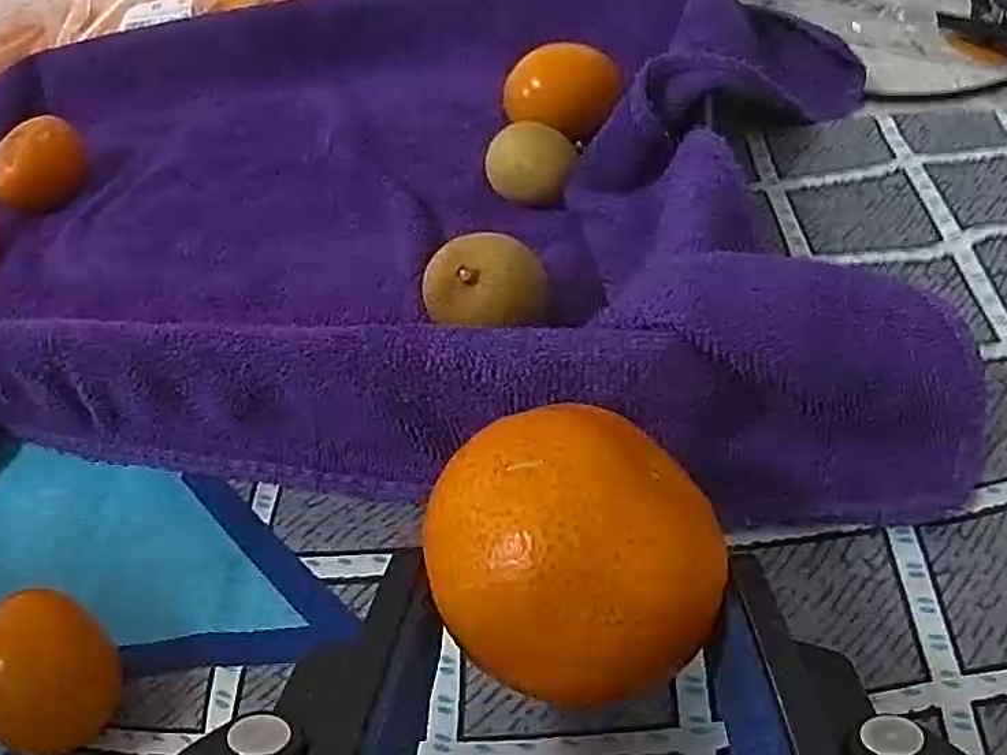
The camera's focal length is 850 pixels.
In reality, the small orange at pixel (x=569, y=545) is 0.040 m wide.
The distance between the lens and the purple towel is 0.155 m.
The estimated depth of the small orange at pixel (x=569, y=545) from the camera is 0.097 m.
